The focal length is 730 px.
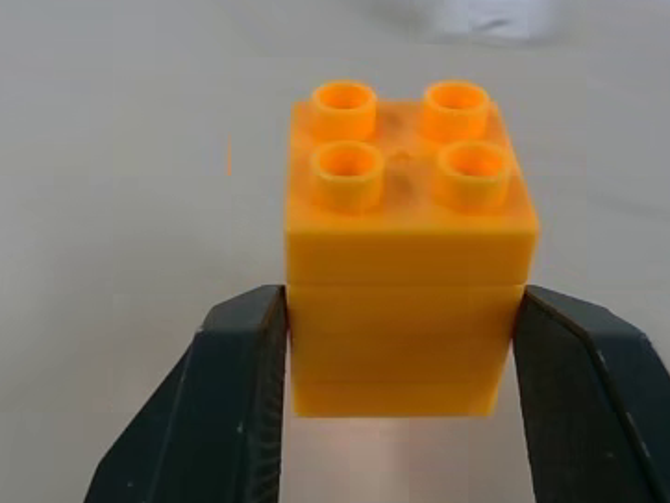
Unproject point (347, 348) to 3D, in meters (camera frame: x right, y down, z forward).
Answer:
(0.002, 0.013, 0.100)

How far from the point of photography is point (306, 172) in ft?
0.312

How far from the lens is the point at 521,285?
0.093 m

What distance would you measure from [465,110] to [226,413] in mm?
53

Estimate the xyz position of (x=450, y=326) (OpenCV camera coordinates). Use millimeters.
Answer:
(15, 10, 97)

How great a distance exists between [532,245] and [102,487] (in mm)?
56

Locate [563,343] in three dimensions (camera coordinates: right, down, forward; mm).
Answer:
(26, 10, 81)

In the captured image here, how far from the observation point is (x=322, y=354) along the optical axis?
101 mm

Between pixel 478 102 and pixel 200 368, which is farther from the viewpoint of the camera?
pixel 478 102

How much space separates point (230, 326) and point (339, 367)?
0.027 metres

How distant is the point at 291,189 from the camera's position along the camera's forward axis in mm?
93

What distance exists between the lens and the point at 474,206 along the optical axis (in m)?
0.088

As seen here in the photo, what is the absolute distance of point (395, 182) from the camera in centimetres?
9.4

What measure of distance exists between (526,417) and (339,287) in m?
0.029

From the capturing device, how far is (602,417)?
0.221ft

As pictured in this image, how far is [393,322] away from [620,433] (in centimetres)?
3.8

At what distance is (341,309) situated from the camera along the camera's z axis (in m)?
0.095

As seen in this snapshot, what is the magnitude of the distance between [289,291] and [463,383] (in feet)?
0.098

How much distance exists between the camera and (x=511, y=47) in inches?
13.24

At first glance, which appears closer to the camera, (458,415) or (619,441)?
(619,441)
